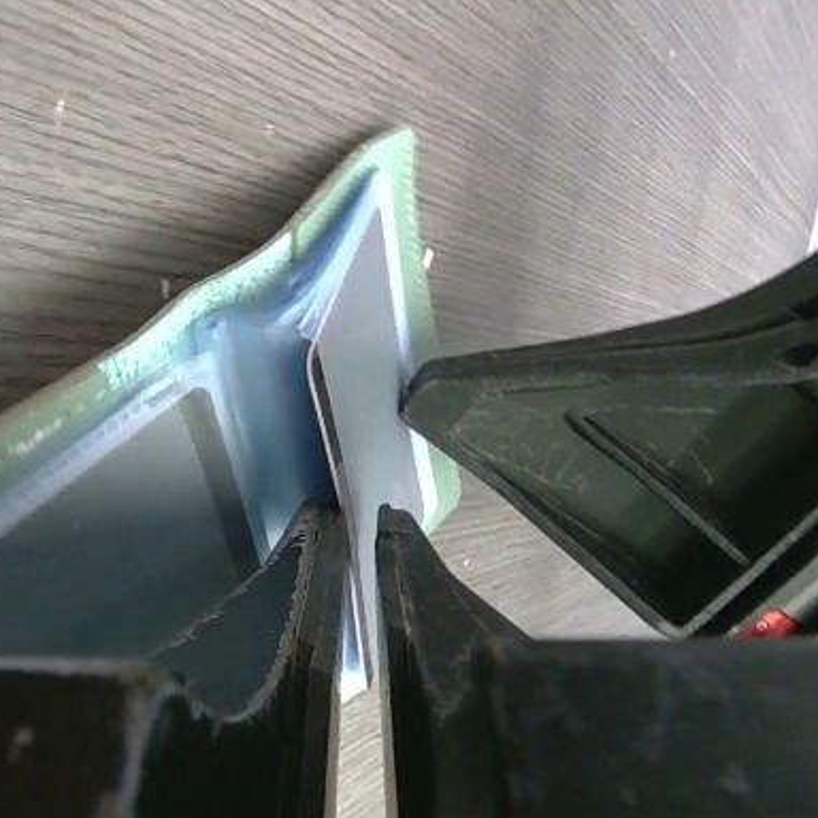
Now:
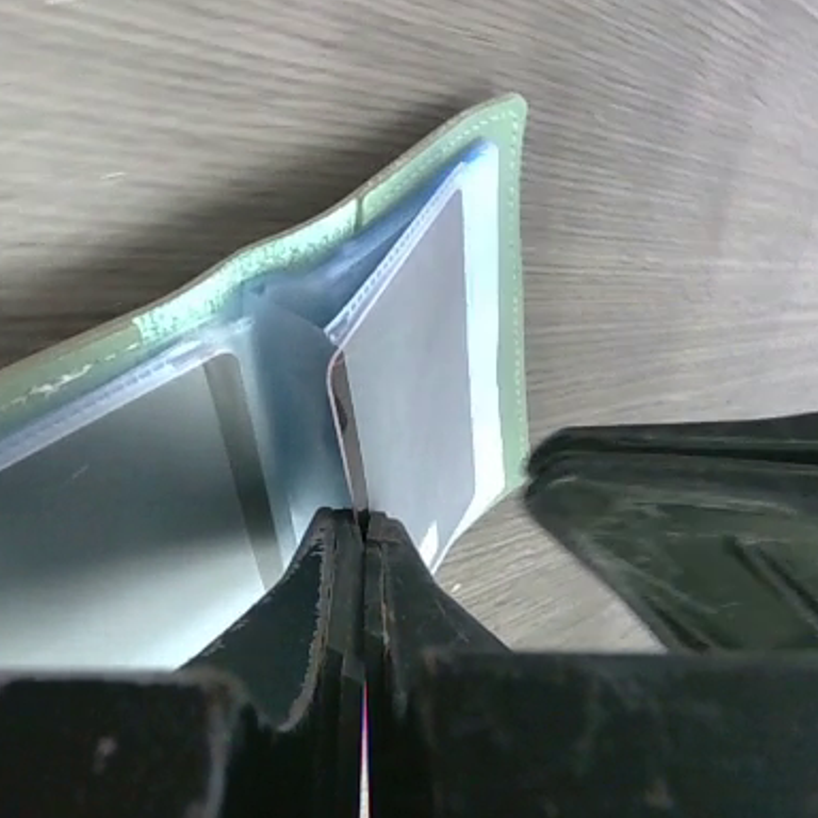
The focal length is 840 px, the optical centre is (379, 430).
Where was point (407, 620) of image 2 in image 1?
on the gripper
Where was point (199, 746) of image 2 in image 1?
on the gripper
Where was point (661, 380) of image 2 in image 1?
hidden
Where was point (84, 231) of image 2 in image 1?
[243, 169]
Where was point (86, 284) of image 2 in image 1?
[240, 214]
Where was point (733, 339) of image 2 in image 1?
hidden
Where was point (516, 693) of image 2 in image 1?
on the gripper
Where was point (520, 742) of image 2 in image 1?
on the gripper
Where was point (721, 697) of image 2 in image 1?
on the gripper
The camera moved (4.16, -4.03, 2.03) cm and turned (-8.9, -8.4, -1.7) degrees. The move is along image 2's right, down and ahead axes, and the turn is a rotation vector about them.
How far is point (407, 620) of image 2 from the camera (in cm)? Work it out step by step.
Same point in image 1: it moves with the camera, so can't triangulate
Depth ≈ 9.2 cm
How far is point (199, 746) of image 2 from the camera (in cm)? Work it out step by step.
Same point in image 1: it moves with the camera, so can't triangulate
Depth ≈ 3.2 cm
